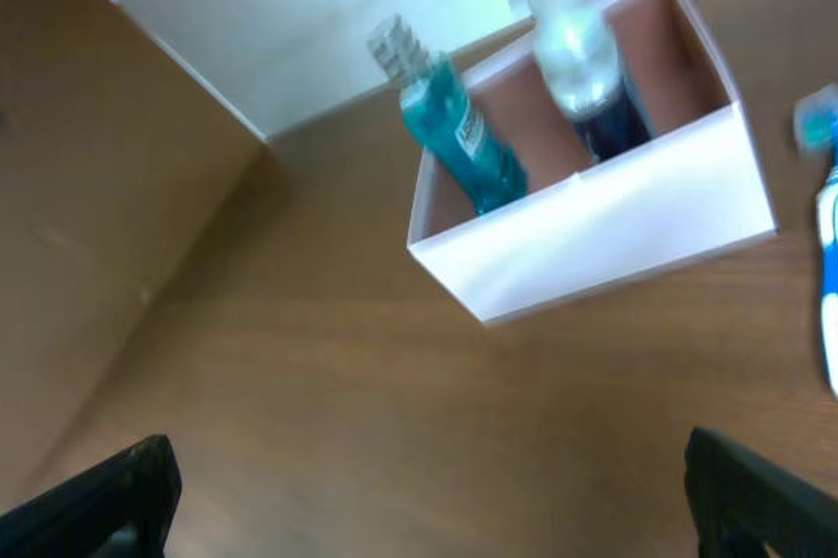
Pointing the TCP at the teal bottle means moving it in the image up.
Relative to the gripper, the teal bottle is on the right.
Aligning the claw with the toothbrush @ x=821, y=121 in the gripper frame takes 22.8cm right and 3.4cm up.
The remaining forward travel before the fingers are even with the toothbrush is 22.5cm.
